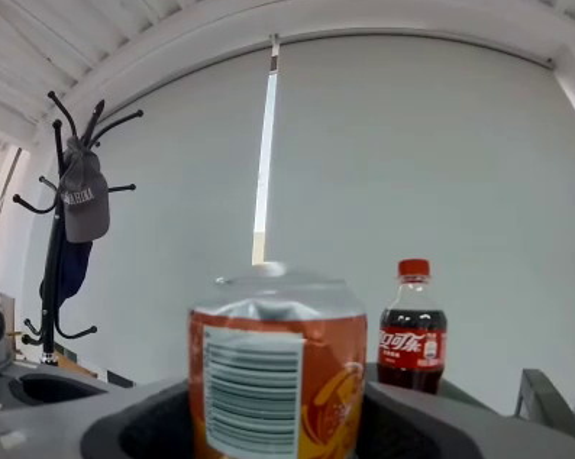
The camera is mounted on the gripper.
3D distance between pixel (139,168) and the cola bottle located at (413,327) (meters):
1.37
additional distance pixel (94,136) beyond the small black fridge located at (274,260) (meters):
no small black fridge in view
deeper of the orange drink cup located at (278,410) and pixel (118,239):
pixel (118,239)
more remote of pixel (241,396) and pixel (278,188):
pixel (278,188)
